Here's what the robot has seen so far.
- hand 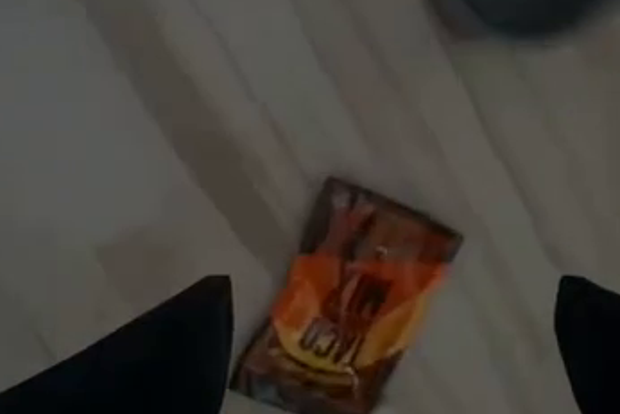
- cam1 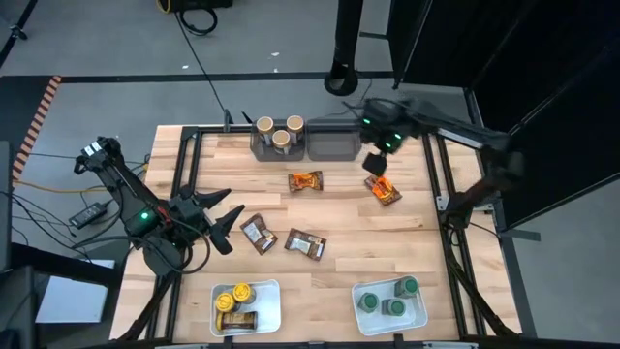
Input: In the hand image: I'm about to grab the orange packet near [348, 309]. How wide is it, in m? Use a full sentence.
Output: A grasp on the orange packet near [348, 309] requires a jaw opening of about 0.073m.
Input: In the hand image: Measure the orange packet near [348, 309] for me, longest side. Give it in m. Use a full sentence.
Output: The true length of the orange packet near [348, 309], not its pixel size, is 0.123m.
